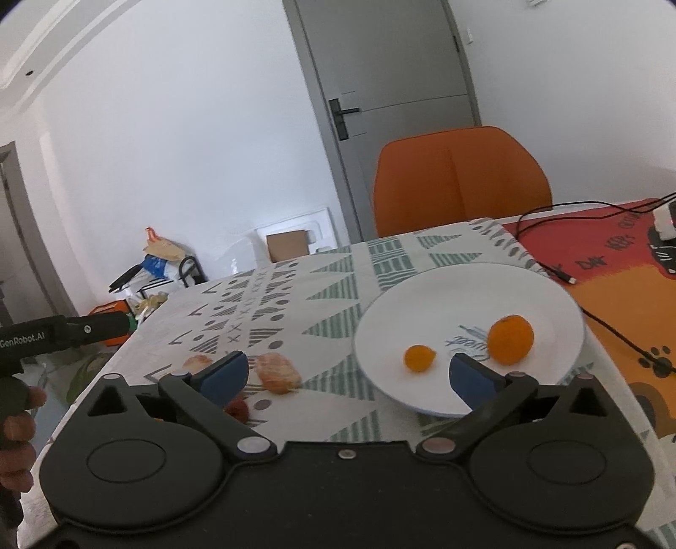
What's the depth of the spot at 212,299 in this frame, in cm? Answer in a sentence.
The estimated depth of the spot at 212,299 from the camera is 54.6cm.
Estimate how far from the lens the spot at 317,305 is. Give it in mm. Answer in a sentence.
The distance between the lens and the spot at 317,305 is 417mm.
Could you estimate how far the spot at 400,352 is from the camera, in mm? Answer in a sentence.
The spot at 400,352 appears at a camera distance of 286mm.
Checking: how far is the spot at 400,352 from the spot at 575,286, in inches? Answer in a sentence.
The spot at 400,352 and the spot at 575,286 sit about 9.3in from each other.
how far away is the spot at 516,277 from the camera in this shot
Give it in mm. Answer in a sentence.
The camera is separated from the spot at 516,277 by 299mm.
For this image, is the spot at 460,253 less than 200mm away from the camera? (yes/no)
no
